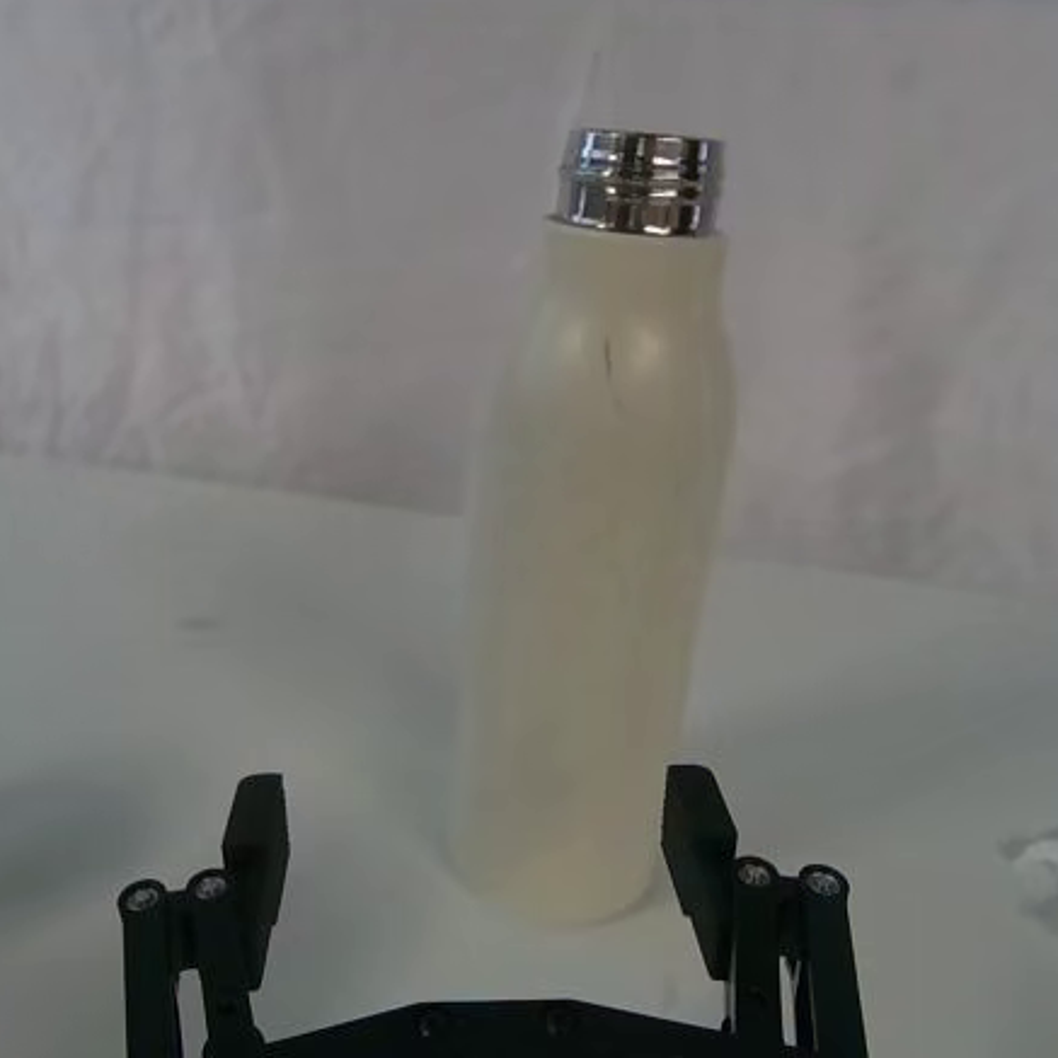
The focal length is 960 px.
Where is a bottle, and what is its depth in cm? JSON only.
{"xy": [601, 466], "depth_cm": 22.7}
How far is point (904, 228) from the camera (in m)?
0.52
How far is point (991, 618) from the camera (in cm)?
48.9
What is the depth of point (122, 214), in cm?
61.9
